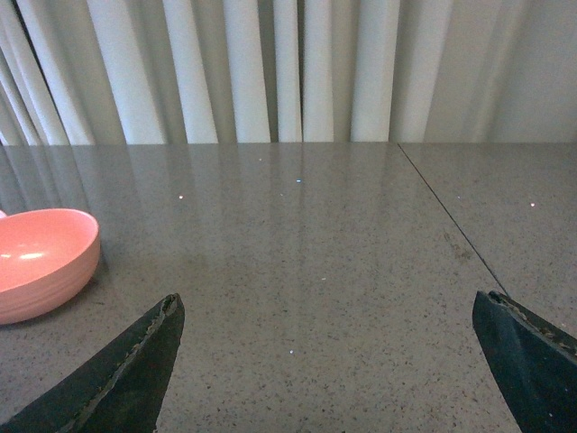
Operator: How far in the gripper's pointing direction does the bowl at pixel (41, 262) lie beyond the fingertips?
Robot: 21.7 cm.
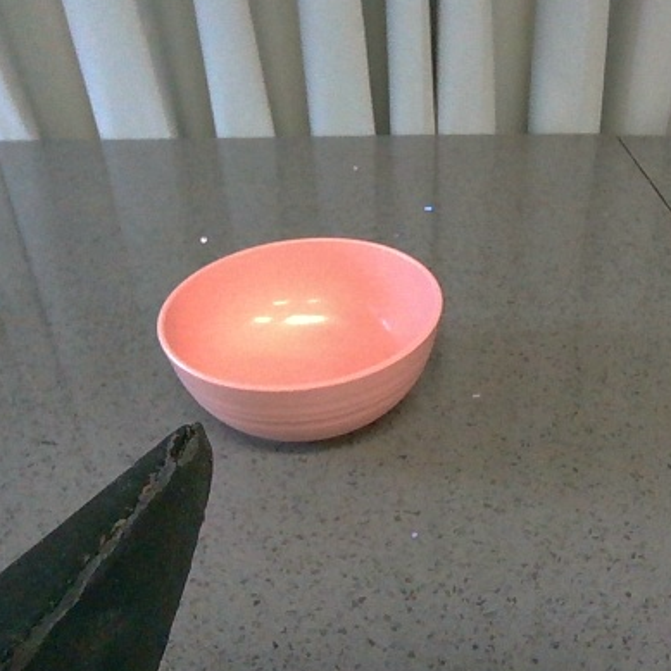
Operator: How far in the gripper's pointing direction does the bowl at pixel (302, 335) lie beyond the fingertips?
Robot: 24.5 cm.
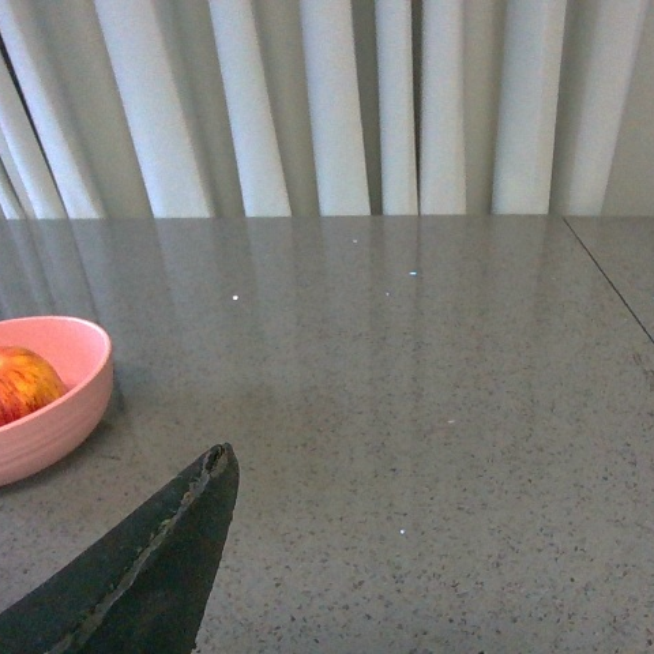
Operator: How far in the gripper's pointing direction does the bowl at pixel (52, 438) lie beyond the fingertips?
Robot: 14.5 cm.
